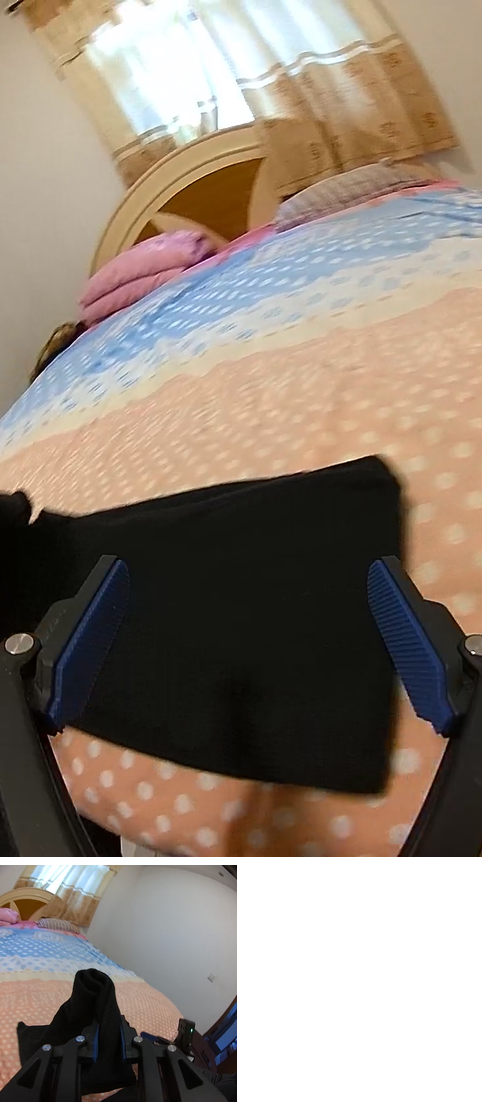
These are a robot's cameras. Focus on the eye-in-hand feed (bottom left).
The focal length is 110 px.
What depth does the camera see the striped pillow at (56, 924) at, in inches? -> 45.7 in
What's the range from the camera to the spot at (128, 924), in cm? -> 157.8 cm
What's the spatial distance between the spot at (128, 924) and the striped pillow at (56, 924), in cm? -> 105.9 cm
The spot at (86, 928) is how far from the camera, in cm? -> 183.7 cm
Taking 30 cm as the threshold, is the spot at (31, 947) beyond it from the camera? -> yep
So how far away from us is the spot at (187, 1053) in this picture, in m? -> 0.190 m
